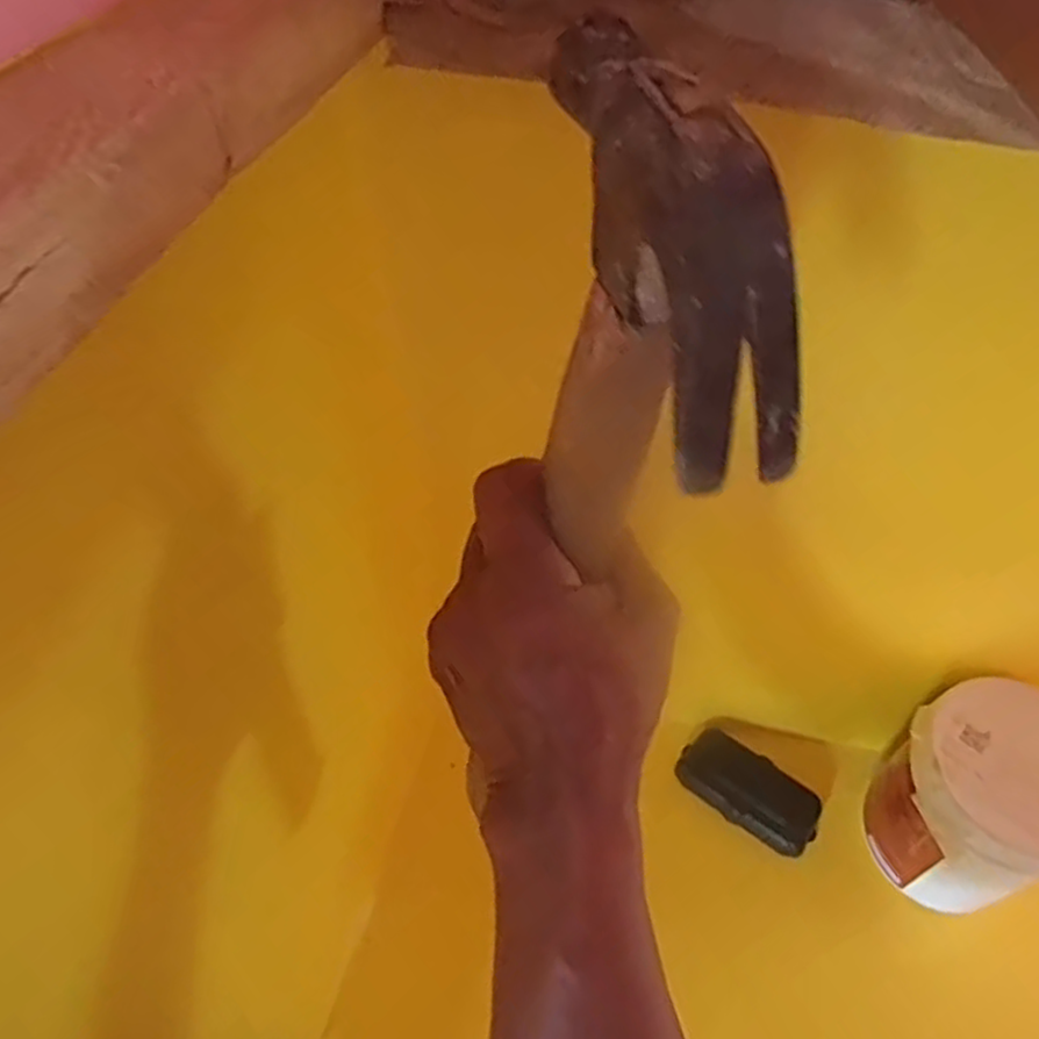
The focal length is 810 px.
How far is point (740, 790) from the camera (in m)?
0.592
